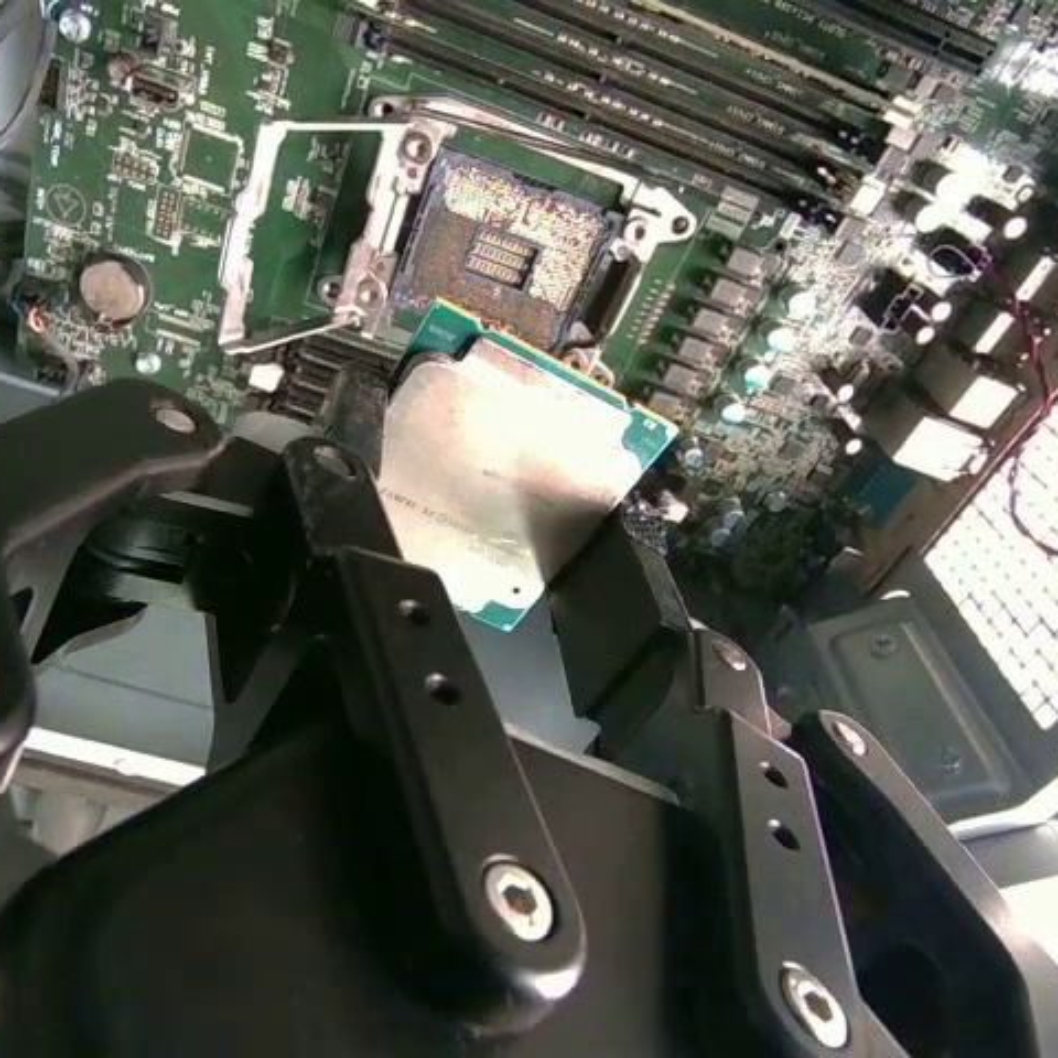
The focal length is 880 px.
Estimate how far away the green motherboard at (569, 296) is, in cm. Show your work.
Actual size ≈ 30.0 cm
Endpoints: (16, 296), (981, 296)
Size in pixels = 981 - 16 = 965 px
Depth = focal length × actual size / size in pixels = 880 × 30.0 / 965 = 27.4 cm
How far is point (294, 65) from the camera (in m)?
0.244
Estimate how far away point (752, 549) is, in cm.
33.6
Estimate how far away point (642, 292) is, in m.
0.278
